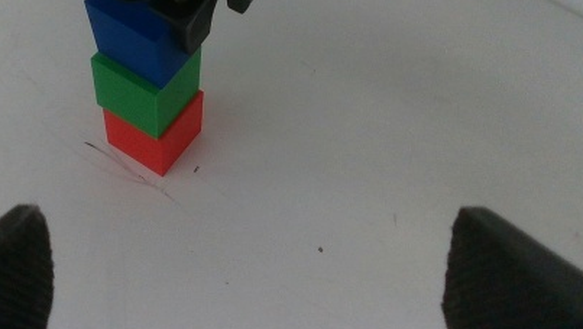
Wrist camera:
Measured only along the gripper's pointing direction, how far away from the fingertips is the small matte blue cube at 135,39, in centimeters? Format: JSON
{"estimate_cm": 24.6}
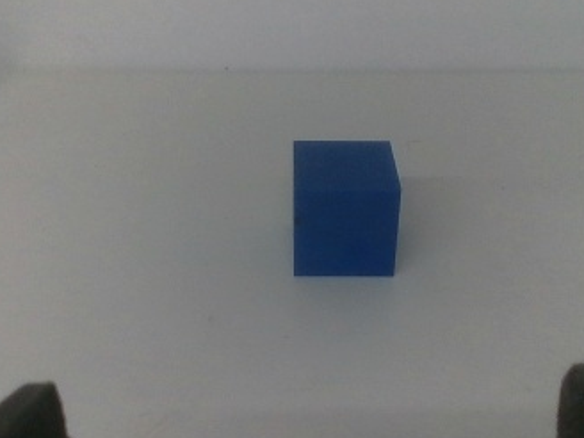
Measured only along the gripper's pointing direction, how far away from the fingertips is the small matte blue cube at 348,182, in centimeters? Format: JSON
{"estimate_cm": 25.5}
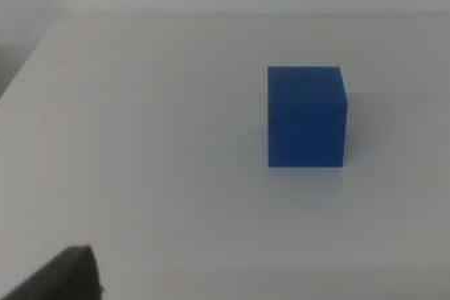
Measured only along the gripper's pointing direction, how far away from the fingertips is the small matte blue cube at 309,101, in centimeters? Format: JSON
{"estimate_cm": 25.2}
